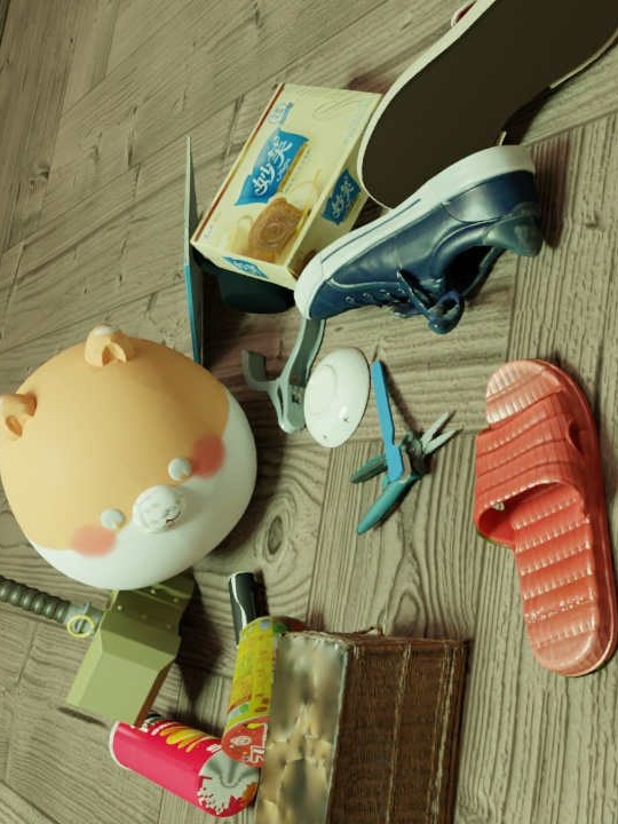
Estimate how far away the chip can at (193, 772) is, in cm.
110.0
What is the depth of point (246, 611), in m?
1.073
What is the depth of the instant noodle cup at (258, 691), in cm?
96.3
